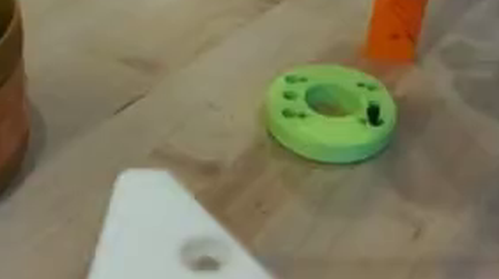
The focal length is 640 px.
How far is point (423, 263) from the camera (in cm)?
36.0
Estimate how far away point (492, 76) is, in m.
0.516
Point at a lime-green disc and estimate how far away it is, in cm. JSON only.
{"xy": [331, 105], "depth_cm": 45.8}
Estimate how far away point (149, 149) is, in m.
0.412
